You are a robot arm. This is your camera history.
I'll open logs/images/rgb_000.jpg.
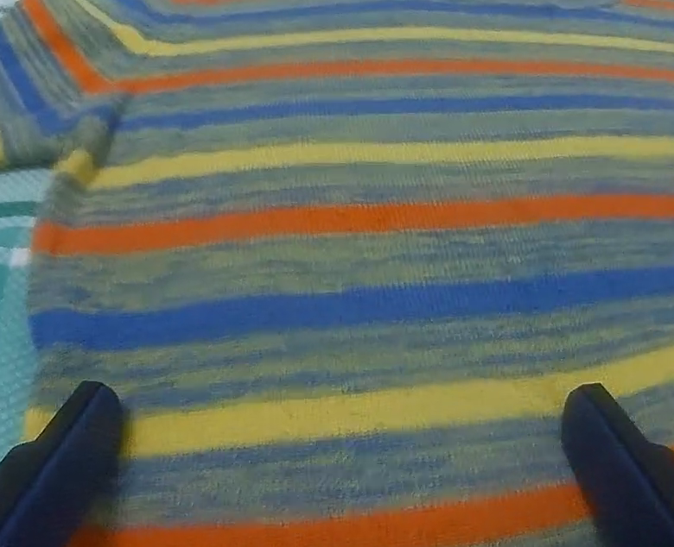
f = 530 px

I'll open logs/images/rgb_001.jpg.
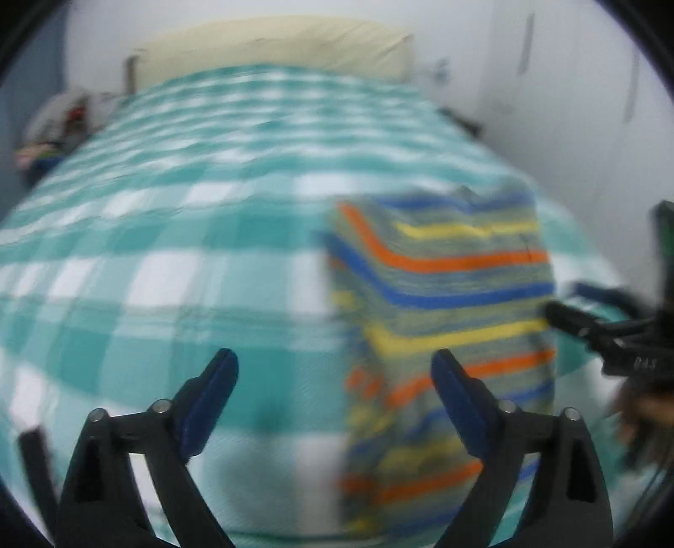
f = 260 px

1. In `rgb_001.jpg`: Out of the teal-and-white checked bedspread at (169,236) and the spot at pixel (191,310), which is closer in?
the spot at pixel (191,310)
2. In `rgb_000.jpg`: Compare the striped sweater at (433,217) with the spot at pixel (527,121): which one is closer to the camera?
the striped sweater at (433,217)
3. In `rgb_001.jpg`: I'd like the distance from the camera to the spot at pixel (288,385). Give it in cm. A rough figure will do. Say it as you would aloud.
eighteen centimetres
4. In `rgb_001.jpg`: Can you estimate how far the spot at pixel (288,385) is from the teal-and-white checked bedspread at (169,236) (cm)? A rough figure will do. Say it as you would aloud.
twenty-four centimetres
